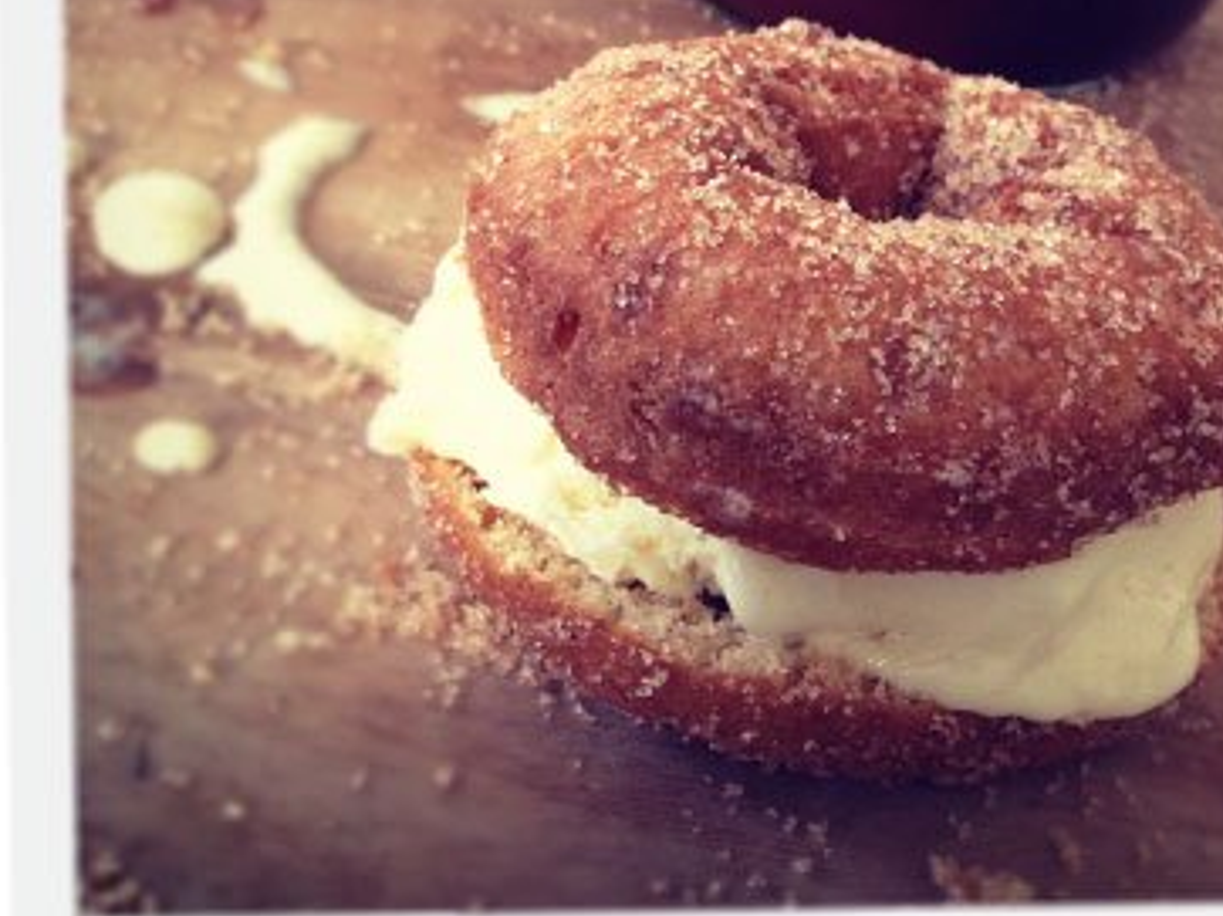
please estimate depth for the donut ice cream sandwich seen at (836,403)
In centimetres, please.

33.6

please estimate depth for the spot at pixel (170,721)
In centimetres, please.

35.9

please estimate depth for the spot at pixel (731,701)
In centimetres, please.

35.2

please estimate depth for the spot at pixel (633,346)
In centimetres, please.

33.9

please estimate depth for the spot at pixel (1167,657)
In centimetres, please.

36.4

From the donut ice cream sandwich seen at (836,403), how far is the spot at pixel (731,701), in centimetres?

4.1

